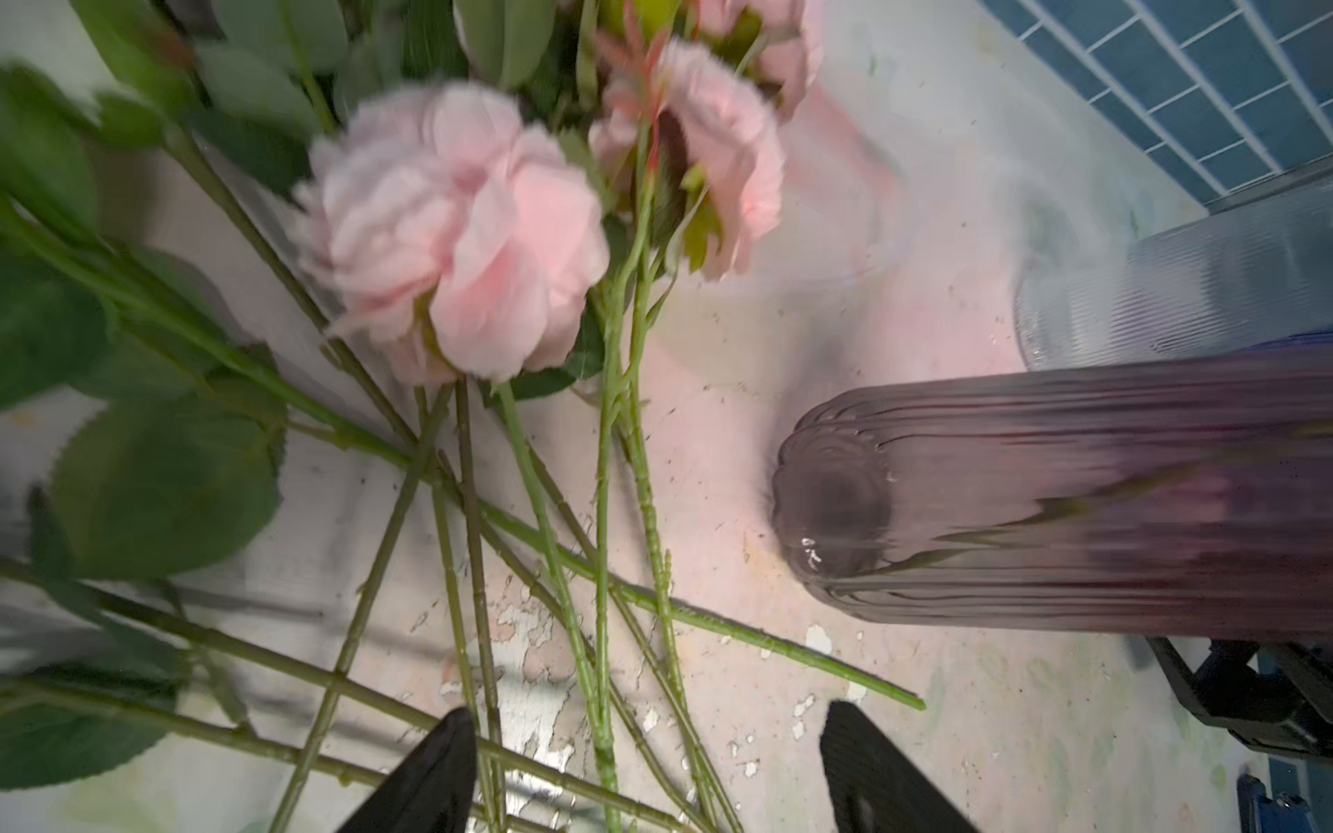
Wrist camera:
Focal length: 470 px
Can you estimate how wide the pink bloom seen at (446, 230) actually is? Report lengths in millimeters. 70 mm.
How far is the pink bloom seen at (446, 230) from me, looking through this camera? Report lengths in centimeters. 10.4 cm.
